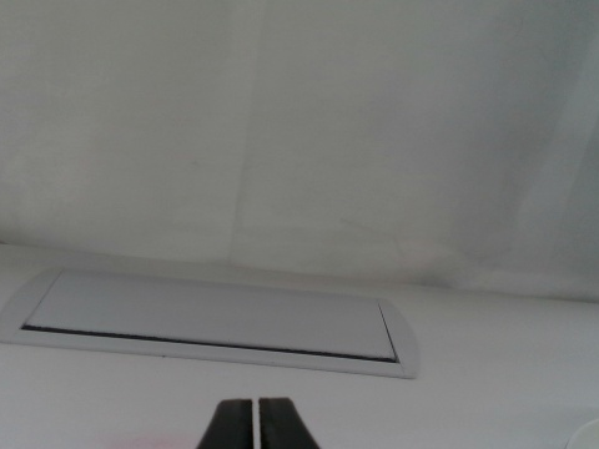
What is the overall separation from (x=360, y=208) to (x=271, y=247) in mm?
99

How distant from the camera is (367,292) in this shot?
0.576 meters

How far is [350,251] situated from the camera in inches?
23.25

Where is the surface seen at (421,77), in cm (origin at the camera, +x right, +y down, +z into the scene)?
(10.8, -13.1, 51.2)

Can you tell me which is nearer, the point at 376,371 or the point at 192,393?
the point at 192,393

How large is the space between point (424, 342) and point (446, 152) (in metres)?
0.180

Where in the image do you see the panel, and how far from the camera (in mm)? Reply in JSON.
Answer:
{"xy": [210, 326], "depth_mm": 479}

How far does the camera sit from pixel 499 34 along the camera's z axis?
50.0 cm

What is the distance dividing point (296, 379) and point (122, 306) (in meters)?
0.168

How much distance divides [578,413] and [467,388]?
0.271 ft

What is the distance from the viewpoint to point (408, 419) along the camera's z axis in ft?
1.349

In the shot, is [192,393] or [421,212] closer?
[192,393]

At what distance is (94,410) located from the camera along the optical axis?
1.219 feet

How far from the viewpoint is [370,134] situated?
20.97 inches

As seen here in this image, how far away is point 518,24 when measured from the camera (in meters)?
0.497

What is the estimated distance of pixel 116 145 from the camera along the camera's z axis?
52.7cm

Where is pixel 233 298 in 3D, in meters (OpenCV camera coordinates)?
(-0.061, 0.070, 0.527)

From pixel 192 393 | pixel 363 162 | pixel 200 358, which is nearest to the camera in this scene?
pixel 192 393
